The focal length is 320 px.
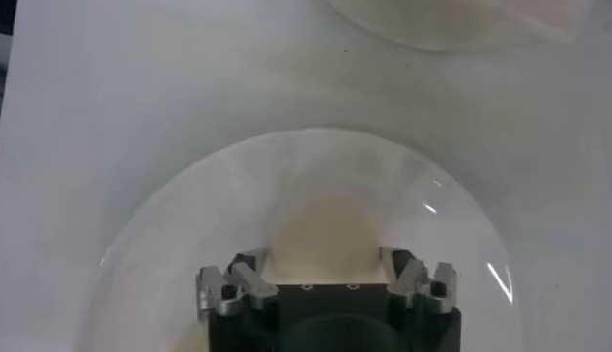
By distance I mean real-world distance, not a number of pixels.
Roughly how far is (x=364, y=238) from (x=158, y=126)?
0.546 feet

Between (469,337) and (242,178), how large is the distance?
213 millimetres

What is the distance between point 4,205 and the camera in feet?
0.686

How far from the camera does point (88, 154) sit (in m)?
0.216

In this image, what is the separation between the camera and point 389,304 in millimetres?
149

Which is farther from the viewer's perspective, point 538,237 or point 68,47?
point 538,237

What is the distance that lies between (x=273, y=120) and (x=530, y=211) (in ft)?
0.744

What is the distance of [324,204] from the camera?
0.225 meters

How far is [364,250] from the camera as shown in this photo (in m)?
0.234

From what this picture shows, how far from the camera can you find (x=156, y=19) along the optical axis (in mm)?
220

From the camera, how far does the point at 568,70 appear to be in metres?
0.266

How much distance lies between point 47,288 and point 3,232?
0.153 ft

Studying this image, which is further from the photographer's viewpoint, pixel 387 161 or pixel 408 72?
pixel 408 72

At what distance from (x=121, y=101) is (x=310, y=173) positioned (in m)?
0.139

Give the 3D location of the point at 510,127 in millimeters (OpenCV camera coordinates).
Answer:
(169, -40, 260)

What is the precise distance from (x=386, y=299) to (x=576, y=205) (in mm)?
232

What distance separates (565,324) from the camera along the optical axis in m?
0.273

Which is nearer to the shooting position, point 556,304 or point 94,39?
point 94,39

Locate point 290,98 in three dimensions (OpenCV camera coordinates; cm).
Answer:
(-1.1, -5.7, 23.4)

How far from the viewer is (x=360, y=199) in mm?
226

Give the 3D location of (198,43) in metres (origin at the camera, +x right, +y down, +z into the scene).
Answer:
(-0.075, -0.093, 0.224)
